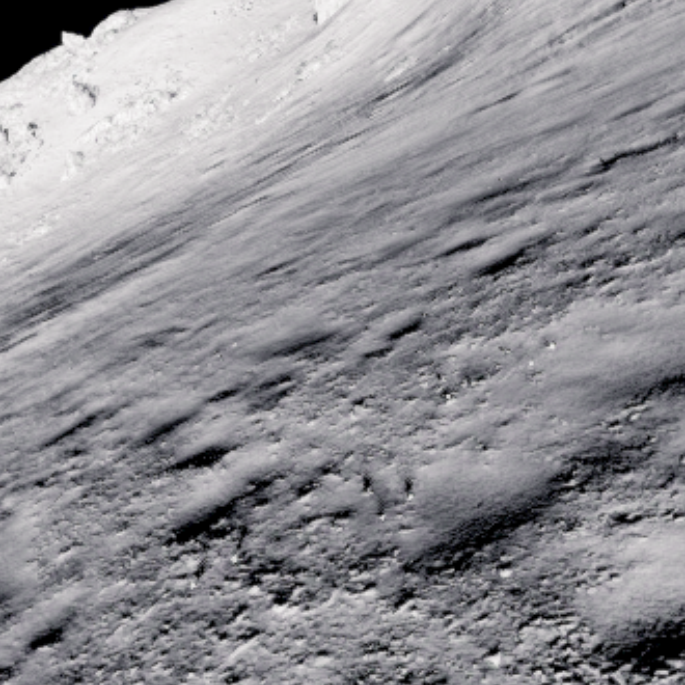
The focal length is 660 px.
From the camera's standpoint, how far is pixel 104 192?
43.1 m

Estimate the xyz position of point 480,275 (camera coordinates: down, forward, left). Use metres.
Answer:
(-0.71, 7.26, -1.36)

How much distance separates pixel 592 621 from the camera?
3.16 m

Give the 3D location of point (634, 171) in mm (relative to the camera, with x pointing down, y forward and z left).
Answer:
(-1969, 8262, -3214)

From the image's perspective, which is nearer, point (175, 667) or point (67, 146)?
point (175, 667)

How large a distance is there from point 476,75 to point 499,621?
67.1 feet

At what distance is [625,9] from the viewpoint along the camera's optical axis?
18005 millimetres

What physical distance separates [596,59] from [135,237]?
18.6 metres

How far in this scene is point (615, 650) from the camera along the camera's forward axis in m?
3.01

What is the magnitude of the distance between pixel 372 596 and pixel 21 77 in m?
79.5

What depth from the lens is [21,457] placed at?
27.0ft

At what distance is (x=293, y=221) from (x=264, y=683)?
39.4ft

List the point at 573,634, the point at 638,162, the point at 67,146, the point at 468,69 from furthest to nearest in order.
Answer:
the point at 67,146, the point at 468,69, the point at 638,162, the point at 573,634

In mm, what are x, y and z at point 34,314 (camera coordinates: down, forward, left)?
(-975, 21235, 10580)

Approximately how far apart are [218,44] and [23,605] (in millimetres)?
55603

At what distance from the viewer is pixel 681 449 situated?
3922mm

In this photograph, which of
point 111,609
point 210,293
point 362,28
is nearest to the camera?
point 111,609

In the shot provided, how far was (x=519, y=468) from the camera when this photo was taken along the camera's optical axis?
4277mm

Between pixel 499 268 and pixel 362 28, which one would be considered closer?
pixel 499 268

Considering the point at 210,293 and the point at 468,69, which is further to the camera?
the point at 468,69

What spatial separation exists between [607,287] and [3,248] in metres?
45.7

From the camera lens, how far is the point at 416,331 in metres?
6.62

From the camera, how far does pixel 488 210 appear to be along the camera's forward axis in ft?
30.2
